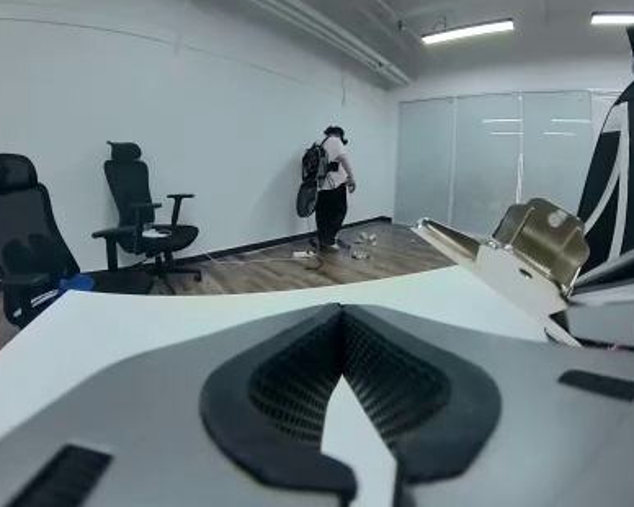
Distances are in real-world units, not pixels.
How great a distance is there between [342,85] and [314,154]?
1472 millimetres

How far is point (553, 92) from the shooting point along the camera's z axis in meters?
2.04

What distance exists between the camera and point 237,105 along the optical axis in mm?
2179

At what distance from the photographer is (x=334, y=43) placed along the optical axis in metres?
2.36

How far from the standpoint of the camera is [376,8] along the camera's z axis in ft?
7.73

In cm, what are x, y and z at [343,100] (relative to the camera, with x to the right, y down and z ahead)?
(38.4, -225.8, 315.5)

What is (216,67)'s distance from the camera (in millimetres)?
1881

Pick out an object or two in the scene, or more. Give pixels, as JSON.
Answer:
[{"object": "clip", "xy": [538, 247]}]

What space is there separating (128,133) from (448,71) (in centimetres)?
452.5

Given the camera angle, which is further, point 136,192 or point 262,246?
point 262,246

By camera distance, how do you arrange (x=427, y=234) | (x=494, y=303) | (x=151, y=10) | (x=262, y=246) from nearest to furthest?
(x=427, y=234), (x=494, y=303), (x=151, y=10), (x=262, y=246)

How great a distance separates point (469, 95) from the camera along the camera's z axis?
9.482ft

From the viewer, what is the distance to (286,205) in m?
3.03

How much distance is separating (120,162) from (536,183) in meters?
4.80

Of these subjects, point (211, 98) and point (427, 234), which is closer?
point (427, 234)

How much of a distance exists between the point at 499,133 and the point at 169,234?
4312mm

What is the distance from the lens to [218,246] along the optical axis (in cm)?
256.6

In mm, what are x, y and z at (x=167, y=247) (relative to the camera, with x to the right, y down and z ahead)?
(-1090, 1, 1694)
